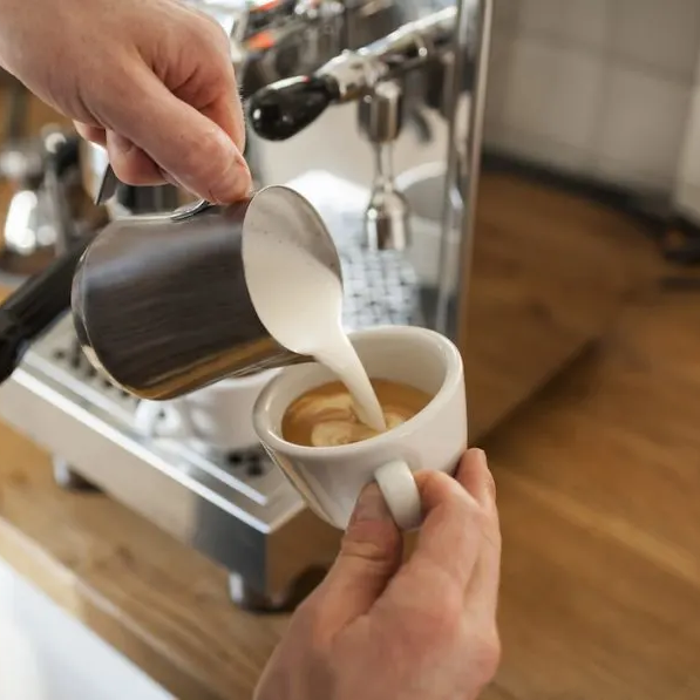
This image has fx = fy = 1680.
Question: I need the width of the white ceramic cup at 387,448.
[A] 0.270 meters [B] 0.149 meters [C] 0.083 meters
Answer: [C] 0.083 meters

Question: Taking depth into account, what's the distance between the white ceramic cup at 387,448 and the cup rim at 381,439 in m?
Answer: 0.005 meters.

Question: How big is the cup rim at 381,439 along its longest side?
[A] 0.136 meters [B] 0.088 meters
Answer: [B] 0.088 meters

